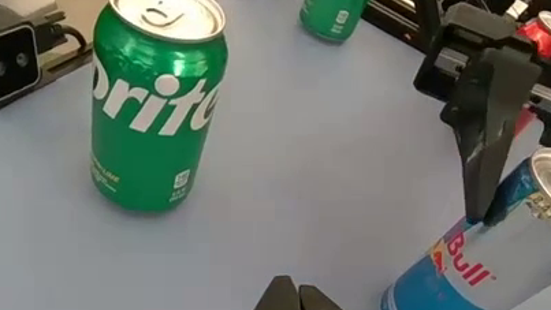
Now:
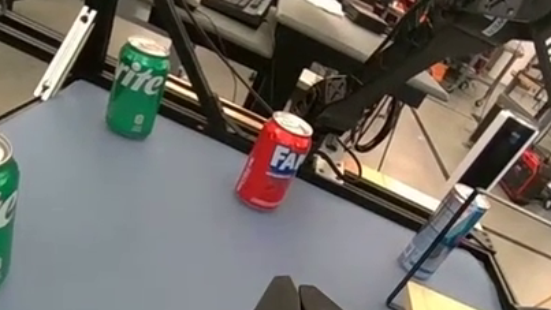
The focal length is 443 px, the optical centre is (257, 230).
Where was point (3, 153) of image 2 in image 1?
[213, 24]
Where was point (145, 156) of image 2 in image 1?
[345, 65]
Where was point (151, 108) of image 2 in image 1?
[357, 4]
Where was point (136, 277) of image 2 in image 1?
[334, 216]
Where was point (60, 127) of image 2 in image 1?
[250, 22]
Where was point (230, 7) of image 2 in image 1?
out of view
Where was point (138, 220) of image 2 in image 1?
[337, 143]
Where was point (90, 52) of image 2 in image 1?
out of view
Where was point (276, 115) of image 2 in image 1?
[545, 15]
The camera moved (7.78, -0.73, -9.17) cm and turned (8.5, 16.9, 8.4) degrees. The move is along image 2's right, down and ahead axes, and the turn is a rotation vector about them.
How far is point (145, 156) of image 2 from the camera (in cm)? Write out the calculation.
Same point in image 1: (345, 65)
Lens distortion: small
With the camera's turn undone = (345, 65) rotated by (-8.5, -16.9, -8.4) degrees = (193, 136)
Shift in x = 193 - 145 = 48 px
Pixels from centre = 193 - 257 = -64 px
Depth = (focal length * move right - pixels from centre * move ahead) / shift = (443 * 7.78 - (-64) * (-9.17)) / 48 = (3446.54 - 586.88) / 48 = 2859.66 / 48 = 59.6 cm
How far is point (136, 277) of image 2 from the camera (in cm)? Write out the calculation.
Same point in image 1: (334, 216)
Lens distortion: small
With the camera's turn undone = (334, 216) rotated by (-8.5, -16.9, -8.4) degrees = (205, 281)
Shift in x = 205 - 136 = 69 px
Pixels from centre = 205 - 257 = -52 px
Depth = (focal length * move right - pixels from centre * move ahead) / shift = (443 * 7.78 - (-52) * (-9.17)) / 69 = (3446.54 - 476.84) / 69 = 2969.7 / 69 = 43.0 cm
